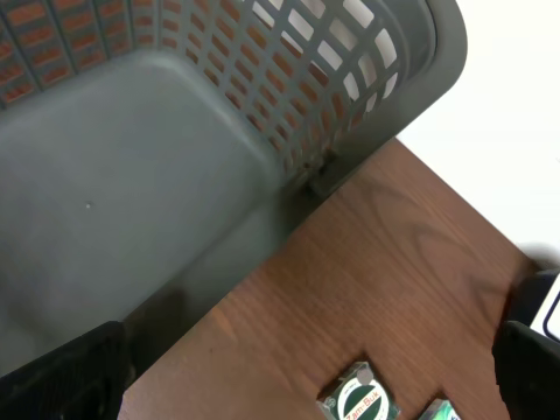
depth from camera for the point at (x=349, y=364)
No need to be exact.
~41 centimetres.
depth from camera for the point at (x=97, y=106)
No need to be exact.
~39 centimetres.
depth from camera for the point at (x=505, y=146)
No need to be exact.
~44 centimetres.
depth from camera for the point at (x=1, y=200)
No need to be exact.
~34 centimetres.
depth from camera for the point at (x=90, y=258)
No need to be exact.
~35 centimetres.
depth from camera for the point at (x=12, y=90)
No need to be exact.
~34 centimetres.
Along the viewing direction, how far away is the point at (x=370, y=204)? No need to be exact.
~49 centimetres.
